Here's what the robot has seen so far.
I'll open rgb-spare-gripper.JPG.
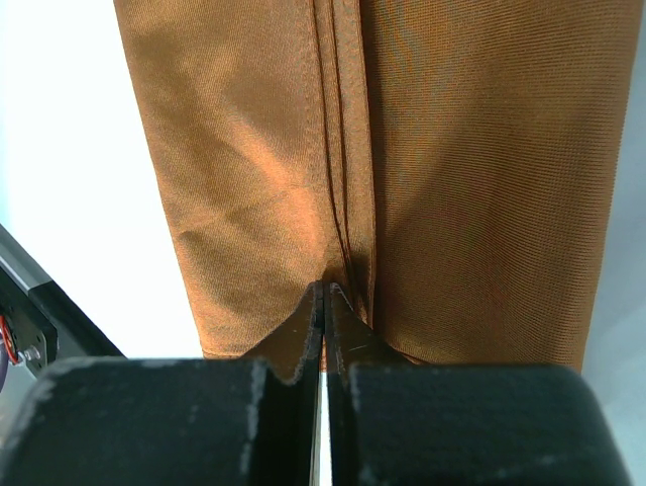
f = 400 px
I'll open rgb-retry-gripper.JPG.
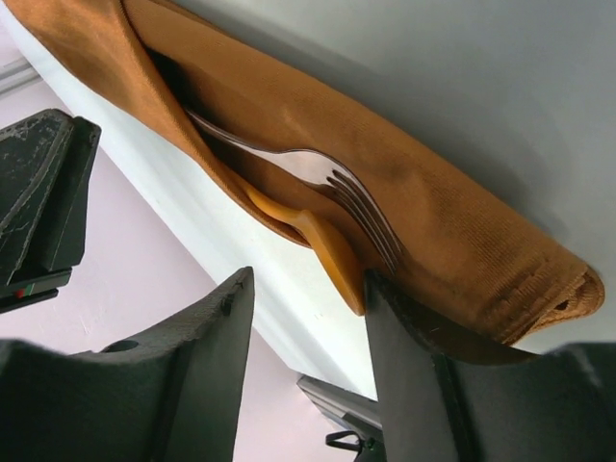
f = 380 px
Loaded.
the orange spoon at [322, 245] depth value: 13.4 centimeters.
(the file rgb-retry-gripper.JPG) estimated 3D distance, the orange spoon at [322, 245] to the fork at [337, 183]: 2.5 centimeters.
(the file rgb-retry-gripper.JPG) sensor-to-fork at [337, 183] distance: 12.2 centimeters.
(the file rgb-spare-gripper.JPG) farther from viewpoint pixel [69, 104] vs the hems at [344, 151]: Pixel [69, 104].
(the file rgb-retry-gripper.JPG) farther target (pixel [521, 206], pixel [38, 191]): Pixel [38, 191].
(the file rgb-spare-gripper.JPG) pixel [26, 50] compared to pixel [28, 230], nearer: Pixel [26, 50].
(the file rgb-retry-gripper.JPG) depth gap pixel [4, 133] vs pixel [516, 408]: 11.9 centimeters.
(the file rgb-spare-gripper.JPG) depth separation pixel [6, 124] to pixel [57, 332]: 7.2 centimeters.
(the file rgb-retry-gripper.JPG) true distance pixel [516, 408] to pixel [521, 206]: 6.5 centimeters.
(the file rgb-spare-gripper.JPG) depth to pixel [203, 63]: 14.3 centimeters.
